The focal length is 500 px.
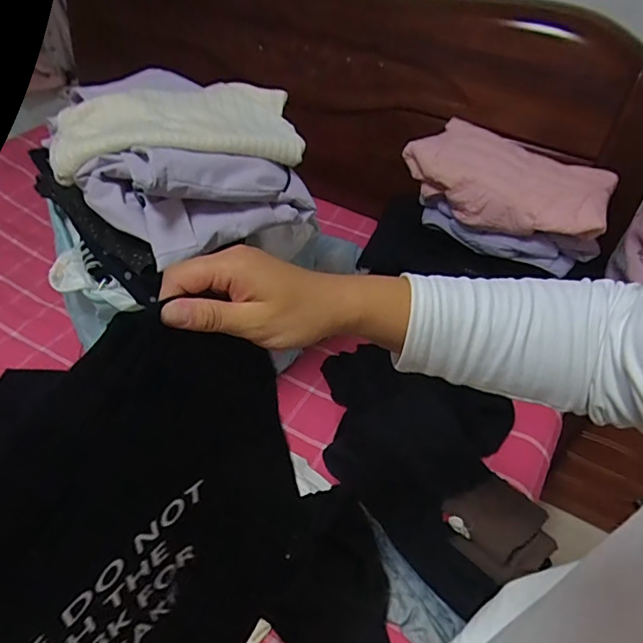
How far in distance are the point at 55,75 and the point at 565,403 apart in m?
2.011

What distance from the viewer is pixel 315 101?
1.320 meters

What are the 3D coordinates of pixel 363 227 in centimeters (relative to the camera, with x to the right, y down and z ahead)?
(11.7, -26.4, 141.0)

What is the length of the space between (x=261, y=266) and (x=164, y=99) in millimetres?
474

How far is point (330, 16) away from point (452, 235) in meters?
0.558

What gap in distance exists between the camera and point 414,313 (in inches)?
13.19

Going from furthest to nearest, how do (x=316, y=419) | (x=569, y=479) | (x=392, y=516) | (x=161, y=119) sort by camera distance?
(x=569, y=479), (x=316, y=419), (x=392, y=516), (x=161, y=119)

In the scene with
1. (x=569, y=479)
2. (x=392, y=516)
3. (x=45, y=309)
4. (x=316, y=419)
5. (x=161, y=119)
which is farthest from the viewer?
(x=569, y=479)

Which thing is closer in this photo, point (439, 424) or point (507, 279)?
point (507, 279)

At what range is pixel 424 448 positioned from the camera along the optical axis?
0.774m

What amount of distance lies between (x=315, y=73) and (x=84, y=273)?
856 millimetres

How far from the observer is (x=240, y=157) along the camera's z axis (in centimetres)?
62.1

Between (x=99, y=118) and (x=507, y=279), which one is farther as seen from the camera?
(x=99, y=118)

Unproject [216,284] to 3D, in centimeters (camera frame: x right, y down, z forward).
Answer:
(-6.3, -2.2, 30.3)

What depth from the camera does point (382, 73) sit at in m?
1.187

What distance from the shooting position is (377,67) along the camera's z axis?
3.886ft

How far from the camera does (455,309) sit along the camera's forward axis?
337mm

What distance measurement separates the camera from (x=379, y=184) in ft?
4.350

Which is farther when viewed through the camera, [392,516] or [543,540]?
[392,516]

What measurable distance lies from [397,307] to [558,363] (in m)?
0.117

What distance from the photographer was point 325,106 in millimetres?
1321

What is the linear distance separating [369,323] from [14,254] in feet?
4.002

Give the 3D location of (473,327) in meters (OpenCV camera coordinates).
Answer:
(0.102, 0.004, 0.337)
